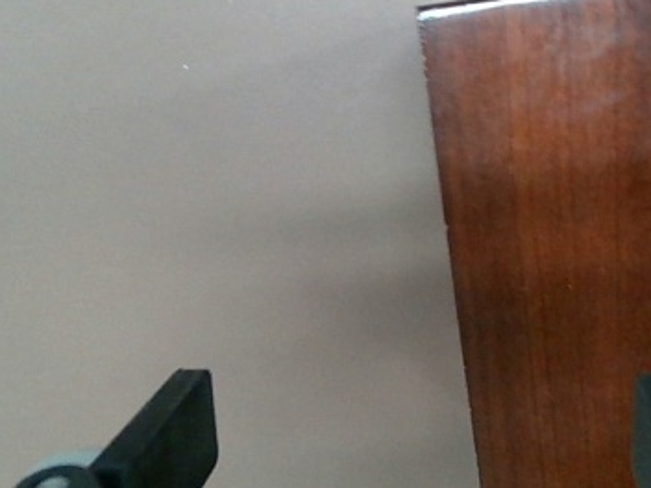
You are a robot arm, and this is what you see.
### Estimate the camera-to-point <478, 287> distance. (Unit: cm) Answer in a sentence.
From the lens, point <478, 287> is about 37.6 centimeters away.

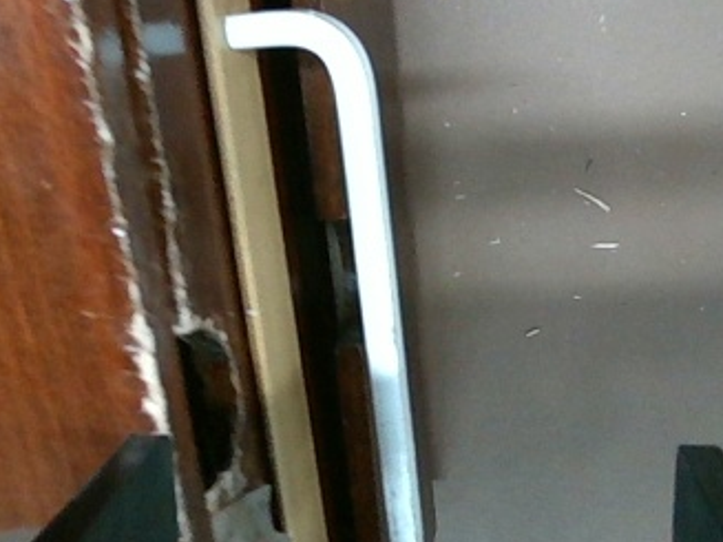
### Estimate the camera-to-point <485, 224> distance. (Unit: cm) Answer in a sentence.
From the lens, point <485, 224> is about 36.1 centimeters away.

